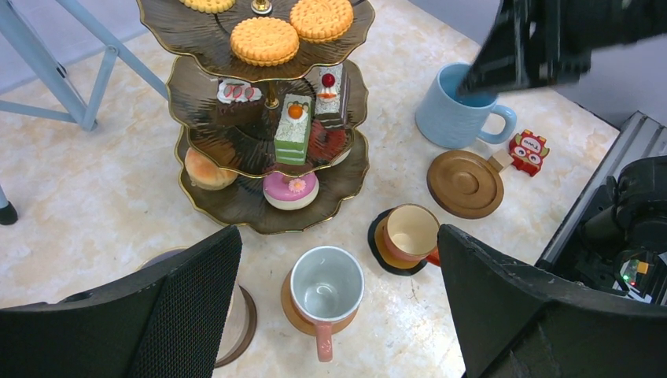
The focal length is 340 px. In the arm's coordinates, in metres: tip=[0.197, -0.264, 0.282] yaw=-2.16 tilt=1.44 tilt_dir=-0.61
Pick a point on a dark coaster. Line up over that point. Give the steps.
Dark coaster: pixel (401, 272)
Spot straight below the gripper: (320, 319)
Error right in the image ≈ 0.102 m
Error up in the image ≈ 0.076 m
Image right, in the arm's axes = (cos(yaw), sin(yaw)) = (cos(-2.16), sin(-2.16)) = (-0.556, -0.831)
Image up, in the arm's axes = (-sin(yaw), cos(yaw)) = (0.831, -0.556)
Move = error right × image right + error up × image up = 0.102 × (-0.556, -0.831) + 0.076 × (0.831, -0.556) = (0.006, -0.127) m
Goal = tip + move = (0.197, -0.264) + (0.006, -0.127) = (0.203, -0.391) m
Distance to move = √(0.006² + (-0.127)²) = 0.127 m
Lined up before the move (within 0.02 m)? 0.127 ≥ 0.02, so no
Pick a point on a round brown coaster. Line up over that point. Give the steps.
Round brown coaster: pixel (464, 181)
Spot straight below the gripper: (320, 319)
Error right in the image ≈ 0.205 m
Error up in the image ≈ 0.209 m
Image right, in the arm's axes = (cos(yaw), sin(yaw)) = (cos(-2.16), sin(-2.16)) = (-0.556, -0.831)
Image up, in the arm's axes = (-sin(yaw), cos(yaw)) = (0.831, -0.556)
Move = error right × image right + error up × image up = 0.205 × (-0.556, -0.831) + 0.209 × (0.831, -0.556) = (0.060, -0.287) m
Goal = tip + move = (0.197, -0.264) + (0.060, -0.287) = (0.257, -0.551) m
Distance to move = √(0.060² + (-0.287)²) = 0.293 m
Lined up before the move (within 0.02 m)? 0.293 ≥ 0.02, so no
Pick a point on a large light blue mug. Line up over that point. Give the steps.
Large light blue mug: pixel (450, 116)
Spot straight below the gripper: (320, 319)
Error right in the image ≈ 0.175 m
Error up in the image ≈ 0.277 m
Image right, in the arm's axes = (cos(yaw), sin(yaw)) = (cos(-2.16), sin(-2.16)) = (-0.556, -0.831)
Image up, in the arm's axes = (-sin(yaw), cos(yaw)) = (0.831, -0.556)
Move = error right × image right + error up × image up = 0.175 × (-0.556, -0.831) + 0.277 × (0.831, -0.556) = (0.133, -0.299) m
Goal = tip + move = (0.197, -0.264) + (0.133, -0.299) = (0.330, -0.563) m
Distance to move = √(0.133² + (-0.299)²) = 0.327 m
Lined up before the move (within 0.02 m)? 0.327 ≥ 0.02, so no
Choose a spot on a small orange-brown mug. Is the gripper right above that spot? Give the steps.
Small orange-brown mug: pixel (413, 224)
Spot straight below the gripper: (320, 319)
Error right in the image ≈ 0.105 m
Error up in the image ≈ 0.112 m
Image right, in the arm's axes = (cos(yaw), sin(yaw)) = (cos(-2.16), sin(-2.16)) = (-0.556, -0.831)
Image up, in the arm's axes = (-sin(yaw), cos(yaw)) = (0.831, -0.556)
Move = error right × image right + error up × image up = 0.105 × (-0.556, -0.831) + 0.112 × (0.831, -0.556) = (0.035, -0.150) m
Goal = tip + move = (0.197, -0.264) + (0.035, -0.150) = (0.232, -0.414) m
Distance to move = √(0.035² + (-0.150)²) = 0.154 m
Lined up (within 0.02 m)? 0.154 ≥ 0.02, so no
